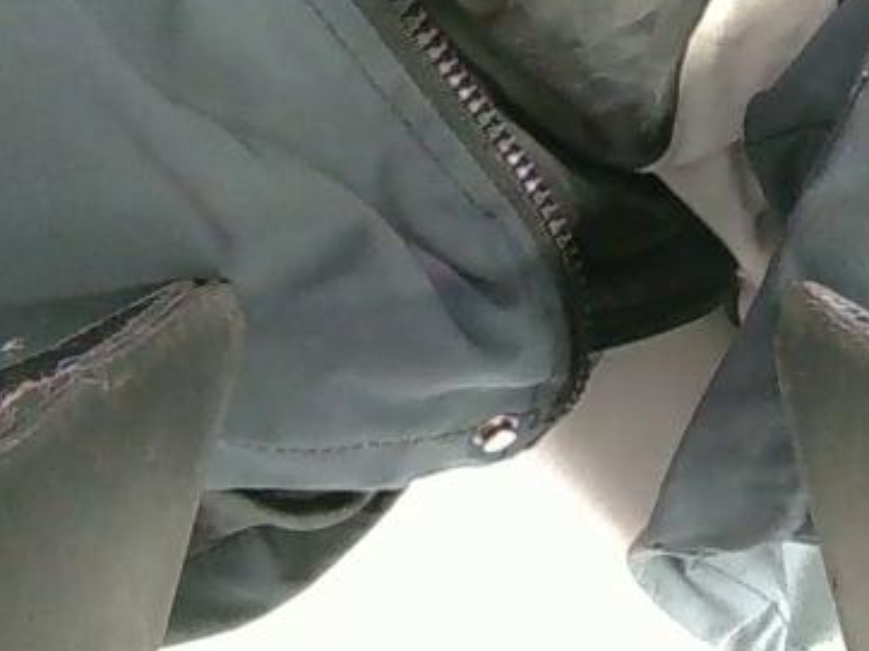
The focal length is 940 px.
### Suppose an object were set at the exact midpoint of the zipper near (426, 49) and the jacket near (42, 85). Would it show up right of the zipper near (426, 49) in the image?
No.

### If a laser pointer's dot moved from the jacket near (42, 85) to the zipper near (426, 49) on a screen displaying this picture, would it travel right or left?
Right.

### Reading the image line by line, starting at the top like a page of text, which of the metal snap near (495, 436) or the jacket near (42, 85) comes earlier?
The jacket.

